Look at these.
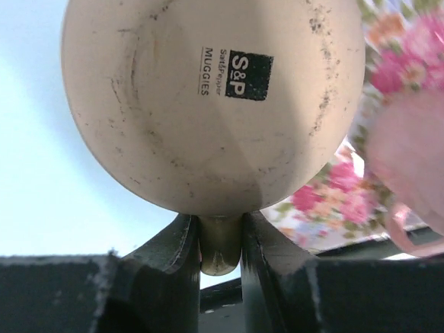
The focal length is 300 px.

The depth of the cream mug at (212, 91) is 8 centimeters.
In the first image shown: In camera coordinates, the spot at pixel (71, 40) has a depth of 8 centimeters.
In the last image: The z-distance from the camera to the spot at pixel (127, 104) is 8 centimeters.
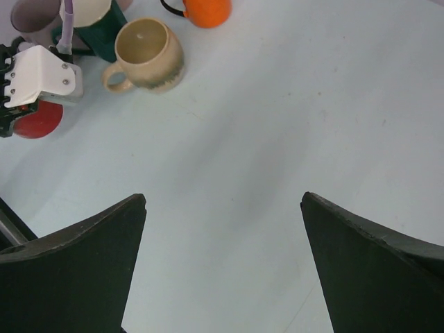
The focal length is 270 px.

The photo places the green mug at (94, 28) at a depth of 40 centimeters.
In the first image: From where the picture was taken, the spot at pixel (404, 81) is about 22 centimeters away.
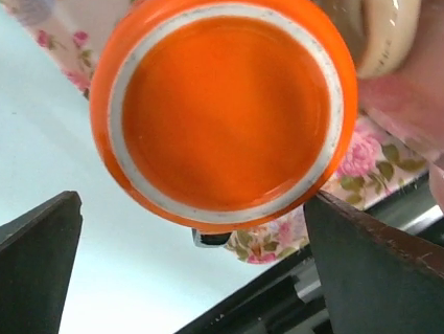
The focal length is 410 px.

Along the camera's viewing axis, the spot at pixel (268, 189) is 13 centimeters out.
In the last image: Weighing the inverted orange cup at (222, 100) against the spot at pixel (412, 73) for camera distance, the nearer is the inverted orange cup at (222, 100).
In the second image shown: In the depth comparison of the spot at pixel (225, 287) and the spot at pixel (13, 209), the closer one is the spot at pixel (225, 287).
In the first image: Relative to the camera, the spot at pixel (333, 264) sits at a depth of 3 centimeters.
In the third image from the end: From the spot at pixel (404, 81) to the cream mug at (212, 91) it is 21 centimeters.
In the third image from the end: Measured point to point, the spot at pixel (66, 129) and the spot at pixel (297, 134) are 25 centimeters apart.
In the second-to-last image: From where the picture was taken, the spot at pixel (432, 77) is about 41 centimeters away.
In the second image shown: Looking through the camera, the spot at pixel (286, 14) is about 48 centimeters away.
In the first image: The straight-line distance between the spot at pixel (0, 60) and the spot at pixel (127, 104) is 25 centimeters.
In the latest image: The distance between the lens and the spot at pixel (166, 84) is 11 centimeters.
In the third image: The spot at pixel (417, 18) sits 13 centimeters from the camera.
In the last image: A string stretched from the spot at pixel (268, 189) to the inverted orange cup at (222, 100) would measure 3 centimeters.
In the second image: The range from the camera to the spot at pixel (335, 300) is 10 centimeters.
